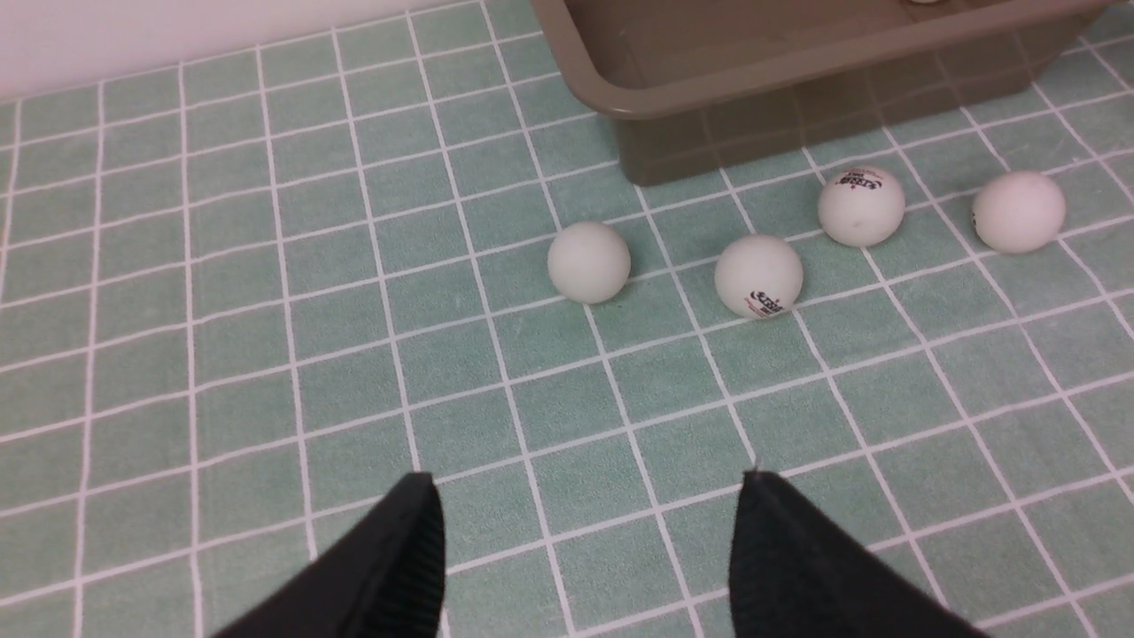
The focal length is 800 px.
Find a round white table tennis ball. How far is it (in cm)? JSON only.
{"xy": [757, 277], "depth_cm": 36.1}
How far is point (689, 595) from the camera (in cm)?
32.3
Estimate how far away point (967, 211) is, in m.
0.418
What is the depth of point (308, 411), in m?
0.373
